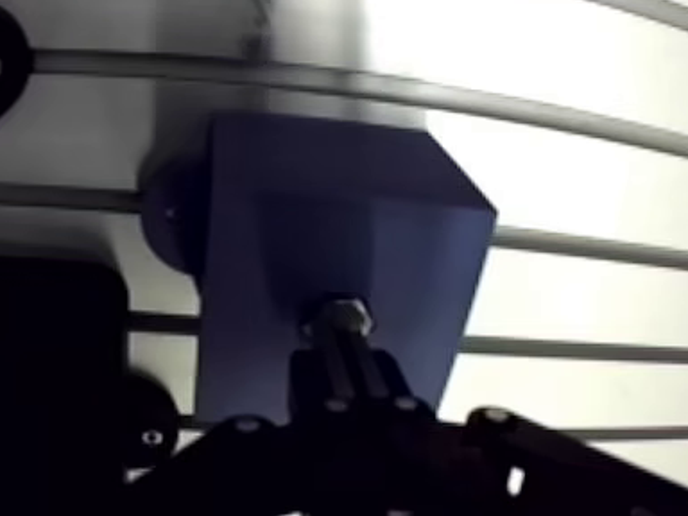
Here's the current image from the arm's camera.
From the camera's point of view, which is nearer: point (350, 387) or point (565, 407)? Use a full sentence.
Depth-wise, of point (350, 387) and point (565, 407), the nearer is point (350, 387).
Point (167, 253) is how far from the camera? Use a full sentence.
Looking through the camera, point (167, 253) is about 23.3 centimeters away.
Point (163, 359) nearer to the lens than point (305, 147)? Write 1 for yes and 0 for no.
0
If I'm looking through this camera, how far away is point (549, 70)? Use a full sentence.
Point (549, 70) lies at roughly 23.4 centimeters from the camera.
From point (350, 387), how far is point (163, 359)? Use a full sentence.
distance from point (350, 387) to point (163, 359) is roughly 14.0 centimeters
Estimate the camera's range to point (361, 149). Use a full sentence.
The camera sees point (361, 149) at a depth of 20.5 centimeters.
